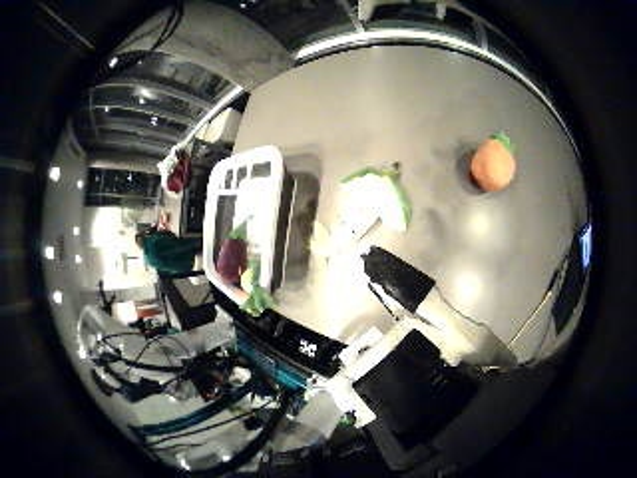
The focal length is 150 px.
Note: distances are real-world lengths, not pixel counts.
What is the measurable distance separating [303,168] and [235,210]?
11.01 inches

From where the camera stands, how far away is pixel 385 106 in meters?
0.270

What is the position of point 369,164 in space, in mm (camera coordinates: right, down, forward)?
(119, -157, 300)

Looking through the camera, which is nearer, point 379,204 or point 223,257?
point 379,204

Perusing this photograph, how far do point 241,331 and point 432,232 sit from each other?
637 mm

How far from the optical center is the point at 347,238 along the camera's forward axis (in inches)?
10.98

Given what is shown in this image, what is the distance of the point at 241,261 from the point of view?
0.369 m

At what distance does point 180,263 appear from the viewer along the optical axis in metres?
1.483

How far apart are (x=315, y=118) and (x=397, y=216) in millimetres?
356

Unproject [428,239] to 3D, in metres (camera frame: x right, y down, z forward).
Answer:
(0.219, 0.008, 0.246)

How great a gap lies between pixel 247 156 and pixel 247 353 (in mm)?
647

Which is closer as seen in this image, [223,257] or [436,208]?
[436,208]

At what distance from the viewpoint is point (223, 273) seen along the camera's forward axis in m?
0.347

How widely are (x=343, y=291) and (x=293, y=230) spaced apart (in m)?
0.202

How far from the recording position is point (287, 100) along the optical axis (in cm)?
41.7

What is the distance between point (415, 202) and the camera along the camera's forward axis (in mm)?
258

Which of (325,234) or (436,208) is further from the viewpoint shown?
(325,234)

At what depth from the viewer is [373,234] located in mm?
300

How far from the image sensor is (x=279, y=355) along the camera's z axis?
36.6 centimetres

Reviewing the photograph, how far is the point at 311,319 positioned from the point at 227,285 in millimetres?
253

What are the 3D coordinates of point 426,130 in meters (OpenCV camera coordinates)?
(0.242, -0.229, 0.231)
